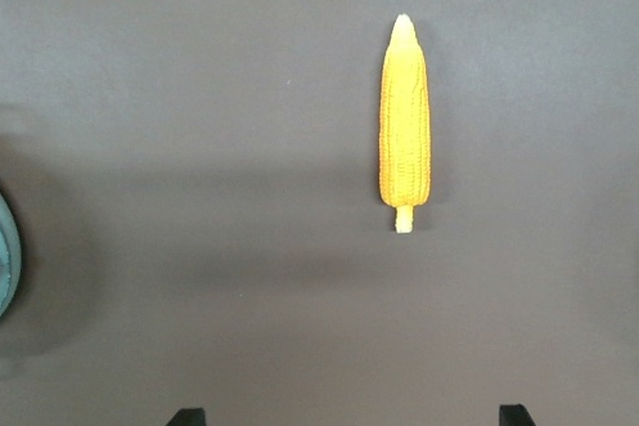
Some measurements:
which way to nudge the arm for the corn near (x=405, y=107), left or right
Right.

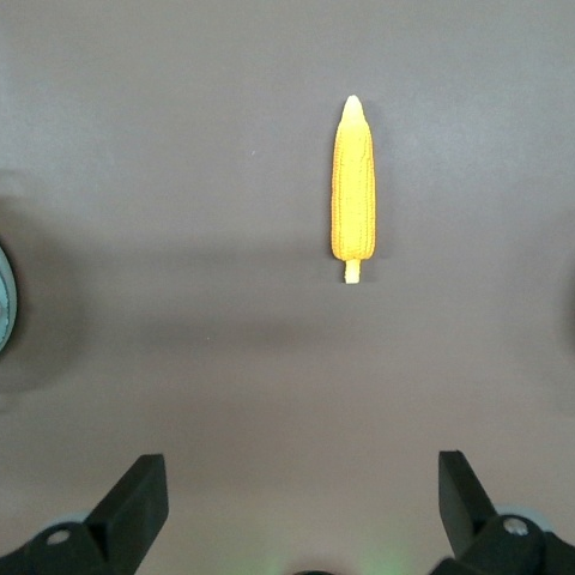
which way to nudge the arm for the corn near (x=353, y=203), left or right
Right.

